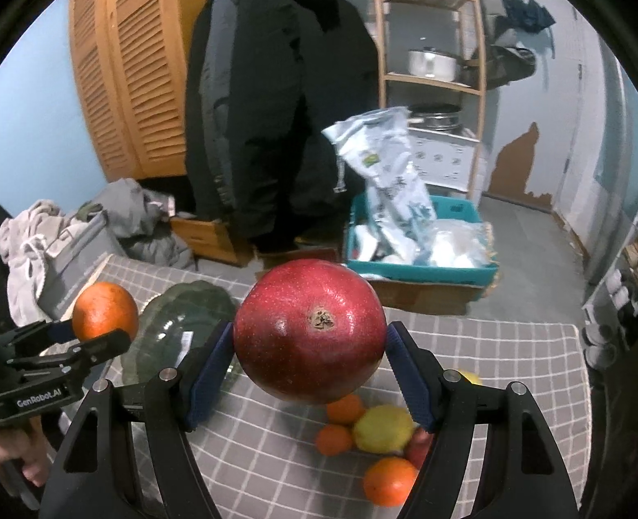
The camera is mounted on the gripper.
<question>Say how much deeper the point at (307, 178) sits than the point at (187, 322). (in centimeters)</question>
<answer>22.9</answer>
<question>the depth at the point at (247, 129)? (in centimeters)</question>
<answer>47.2</answer>
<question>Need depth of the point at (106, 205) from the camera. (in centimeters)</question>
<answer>65.7</answer>
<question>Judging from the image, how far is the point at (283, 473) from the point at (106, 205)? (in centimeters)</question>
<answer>96.2</answer>
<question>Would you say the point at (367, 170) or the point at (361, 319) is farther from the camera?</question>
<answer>point at (367, 170)</answer>
